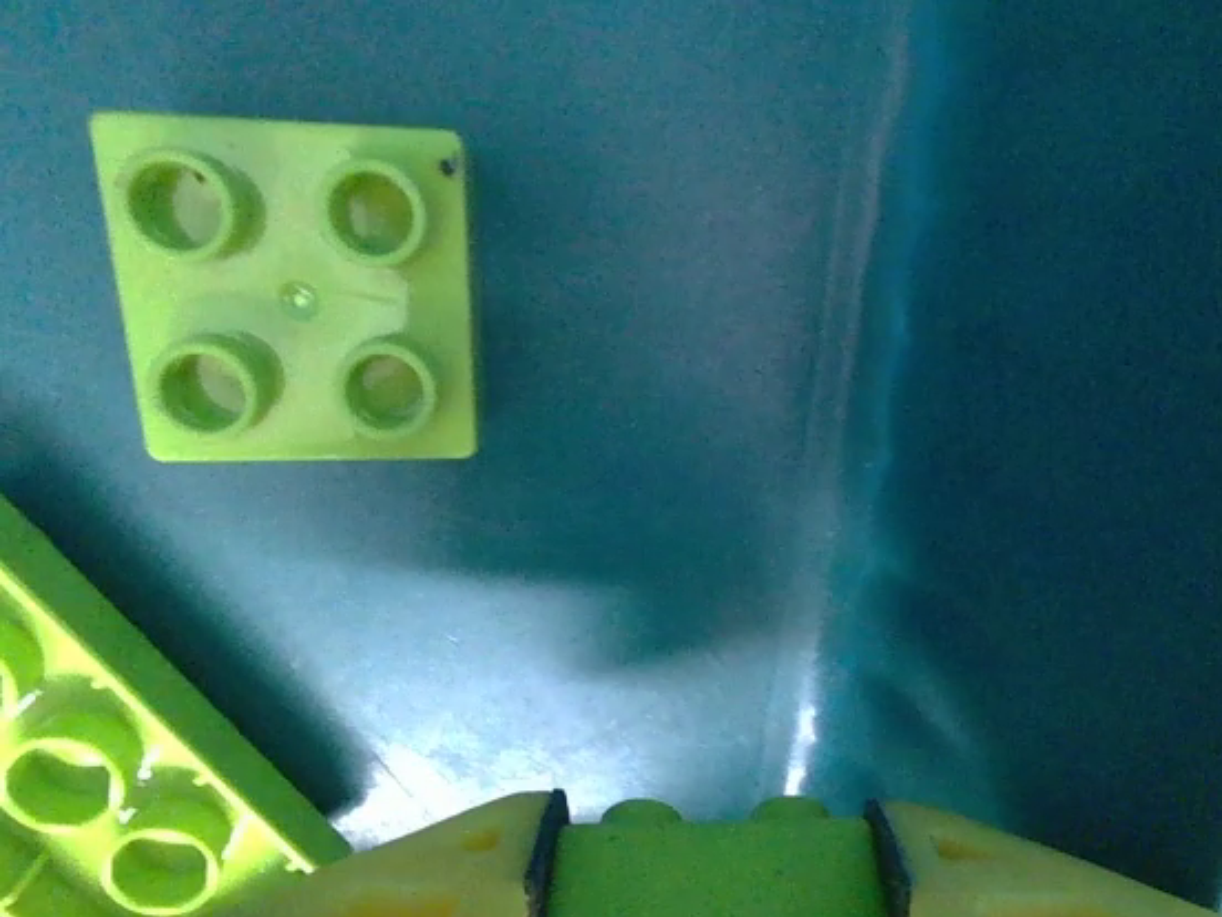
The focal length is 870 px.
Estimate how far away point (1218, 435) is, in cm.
7.5
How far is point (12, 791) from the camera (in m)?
0.10
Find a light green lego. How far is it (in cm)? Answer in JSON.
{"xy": [293, 253], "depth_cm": 8.1}
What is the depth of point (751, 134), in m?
0.10
